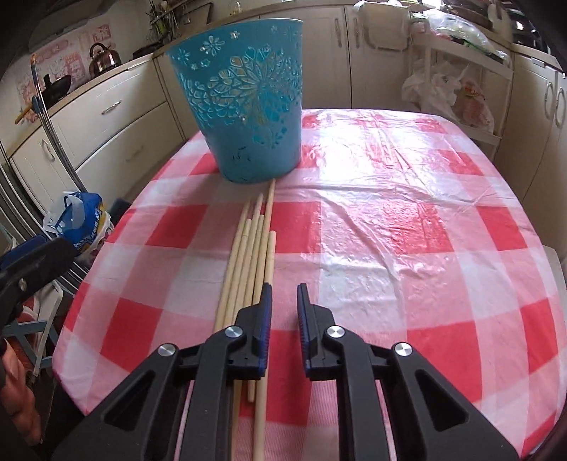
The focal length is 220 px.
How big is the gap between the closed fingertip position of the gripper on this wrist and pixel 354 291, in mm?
43

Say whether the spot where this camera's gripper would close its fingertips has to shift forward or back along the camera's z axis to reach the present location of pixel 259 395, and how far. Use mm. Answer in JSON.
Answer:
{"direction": "back", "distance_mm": 35}

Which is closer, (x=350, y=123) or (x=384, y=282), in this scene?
(x=384, y=282)

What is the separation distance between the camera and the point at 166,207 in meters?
0.219

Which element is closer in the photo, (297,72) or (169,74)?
(297,72)

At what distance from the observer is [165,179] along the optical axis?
10.26 inches

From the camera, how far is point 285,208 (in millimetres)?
191

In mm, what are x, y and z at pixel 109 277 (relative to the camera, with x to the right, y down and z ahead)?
(-176, 40, 163)

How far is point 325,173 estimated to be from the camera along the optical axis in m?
0.217

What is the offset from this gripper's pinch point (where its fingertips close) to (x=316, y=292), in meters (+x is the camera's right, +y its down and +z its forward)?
(0.019, -0.002, 0.007)

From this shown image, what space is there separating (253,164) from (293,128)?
0.179ft

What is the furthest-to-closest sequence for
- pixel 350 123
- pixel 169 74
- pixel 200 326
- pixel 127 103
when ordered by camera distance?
pixel 169 74 > pixel 127 103 > pixel 350 123 > pixel 200 326

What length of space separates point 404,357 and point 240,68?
7.77 inches

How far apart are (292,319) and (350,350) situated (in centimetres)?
6.2

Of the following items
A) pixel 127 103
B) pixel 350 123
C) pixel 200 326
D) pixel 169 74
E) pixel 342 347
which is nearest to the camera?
pixel 342 347

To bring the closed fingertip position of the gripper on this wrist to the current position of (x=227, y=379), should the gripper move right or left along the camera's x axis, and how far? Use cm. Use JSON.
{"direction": "left", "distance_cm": 2.1}

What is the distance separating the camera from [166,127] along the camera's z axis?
1.138m

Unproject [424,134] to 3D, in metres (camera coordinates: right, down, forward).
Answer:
(0.211, -0.156, 0.254)

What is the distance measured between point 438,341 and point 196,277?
0.567ft

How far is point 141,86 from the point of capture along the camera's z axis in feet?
2.761

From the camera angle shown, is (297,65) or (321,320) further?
(297,65)

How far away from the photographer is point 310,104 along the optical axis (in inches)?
34.98

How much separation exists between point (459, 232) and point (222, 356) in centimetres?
19.4

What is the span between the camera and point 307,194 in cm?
19.9

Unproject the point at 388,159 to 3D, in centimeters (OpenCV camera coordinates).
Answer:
(11.9, -9.0, 22.0)

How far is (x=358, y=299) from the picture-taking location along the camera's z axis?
12.8cm

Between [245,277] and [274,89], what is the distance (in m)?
0.151
